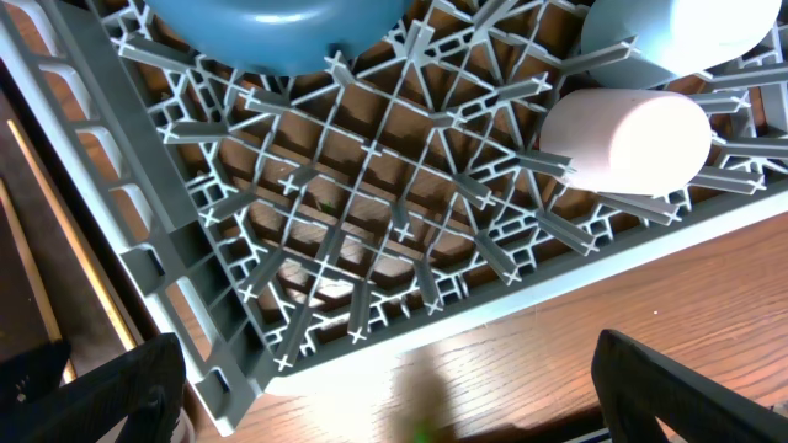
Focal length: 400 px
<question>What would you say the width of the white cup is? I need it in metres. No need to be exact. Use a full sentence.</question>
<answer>To fit around the white cup, the fingers should spread 0.06 m.</answer>
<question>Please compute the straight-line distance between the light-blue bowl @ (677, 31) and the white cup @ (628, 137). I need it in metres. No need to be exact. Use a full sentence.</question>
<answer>The actual distance between the light-blue bowl and the white cup is close to 0.06 m.</answer>
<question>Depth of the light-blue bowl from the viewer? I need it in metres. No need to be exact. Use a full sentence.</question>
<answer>The camera is separated from the light-blue bowl by 0.21 m.</answer>
